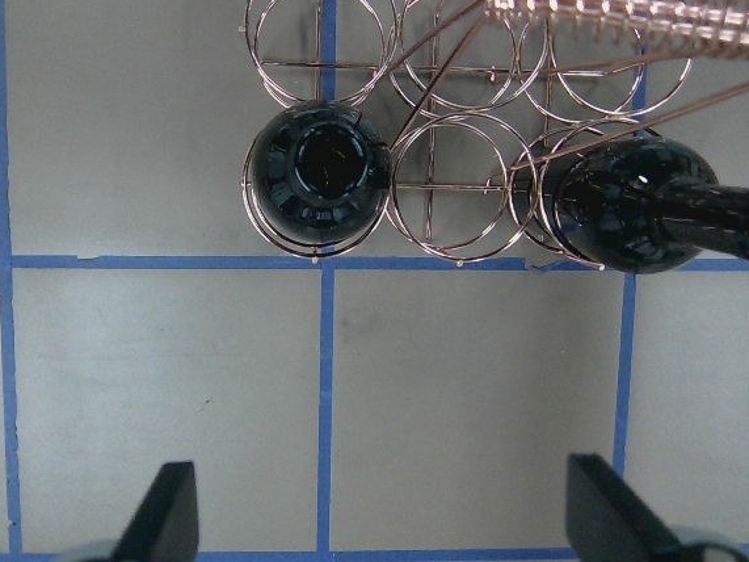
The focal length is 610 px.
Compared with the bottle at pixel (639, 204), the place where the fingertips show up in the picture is lower.
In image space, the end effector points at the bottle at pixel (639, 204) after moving up.
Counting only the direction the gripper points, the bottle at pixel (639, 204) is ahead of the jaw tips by 144 mm.
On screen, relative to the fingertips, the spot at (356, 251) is higher.
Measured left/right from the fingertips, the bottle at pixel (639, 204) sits 137 mm to the right.
